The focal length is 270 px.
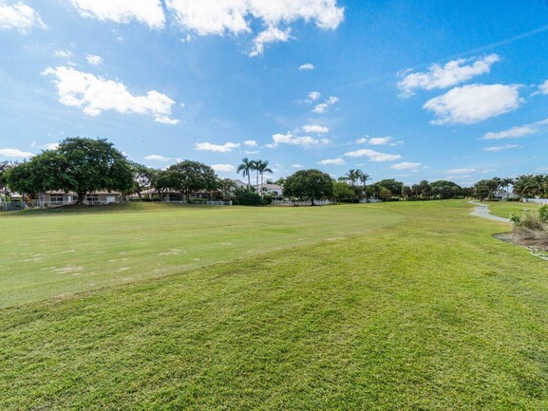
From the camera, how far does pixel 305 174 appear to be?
222ft

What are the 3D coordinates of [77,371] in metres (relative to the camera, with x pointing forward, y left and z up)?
(2.43, 1.84, -1.56)

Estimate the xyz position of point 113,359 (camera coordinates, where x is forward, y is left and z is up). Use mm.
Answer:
(2626, 1617, -1550)

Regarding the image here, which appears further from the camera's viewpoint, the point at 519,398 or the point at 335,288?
the point at 335,288

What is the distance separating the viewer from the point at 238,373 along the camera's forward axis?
8.29 feet

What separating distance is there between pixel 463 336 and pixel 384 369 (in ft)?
4.54

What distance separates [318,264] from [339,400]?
162 inches

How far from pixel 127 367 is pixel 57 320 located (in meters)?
1.56

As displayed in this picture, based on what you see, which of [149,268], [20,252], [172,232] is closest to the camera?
[149,268]

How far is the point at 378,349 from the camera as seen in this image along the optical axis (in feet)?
9.75

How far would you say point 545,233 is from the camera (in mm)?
9203

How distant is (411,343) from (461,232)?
41.0 feet

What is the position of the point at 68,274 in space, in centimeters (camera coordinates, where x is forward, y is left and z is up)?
(519, 411, -139)

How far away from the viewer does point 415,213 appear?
31.0 m

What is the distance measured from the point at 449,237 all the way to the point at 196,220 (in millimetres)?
15134

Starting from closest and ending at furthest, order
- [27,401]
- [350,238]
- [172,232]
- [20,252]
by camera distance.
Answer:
[27,401]
[20,252]
[350,238]
[172,232]

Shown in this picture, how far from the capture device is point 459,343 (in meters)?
3.15

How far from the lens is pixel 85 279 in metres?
4.89

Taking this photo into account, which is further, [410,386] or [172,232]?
[172,232]

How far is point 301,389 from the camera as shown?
2379 mm

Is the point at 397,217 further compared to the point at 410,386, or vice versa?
the point at 397,217

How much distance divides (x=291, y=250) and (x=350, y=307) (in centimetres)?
392

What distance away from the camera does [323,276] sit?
543 centimetres
